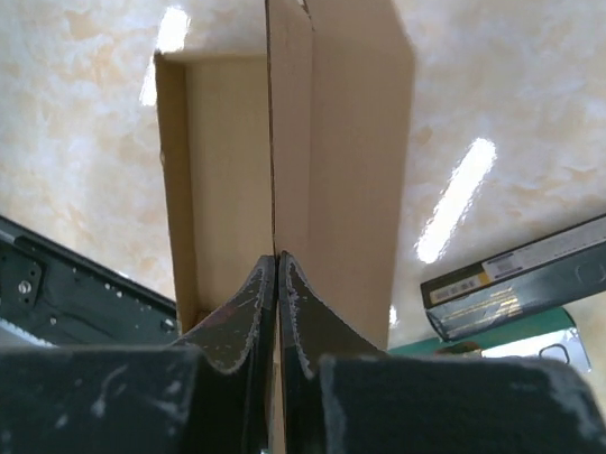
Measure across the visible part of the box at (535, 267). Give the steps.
Physical size ~ 5.7 cm
Edge pixels: (528, 245), (549, 307)
Size in the image = sqrt((549 - 528)**2 + (307 - 245)**2) = 65 px
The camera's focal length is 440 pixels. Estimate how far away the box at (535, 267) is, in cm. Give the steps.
Depth = focal length * physical size / size in the image = 440 * 5.7 / 65 = 38.6 cm
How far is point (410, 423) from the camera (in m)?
0.03
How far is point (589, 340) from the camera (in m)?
0.42
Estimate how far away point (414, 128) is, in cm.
40.0
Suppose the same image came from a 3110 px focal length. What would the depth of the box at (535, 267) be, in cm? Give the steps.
Depth = focal length * physical size / size in the image = 3110 * 5.7 / 65 = 272.7 cm
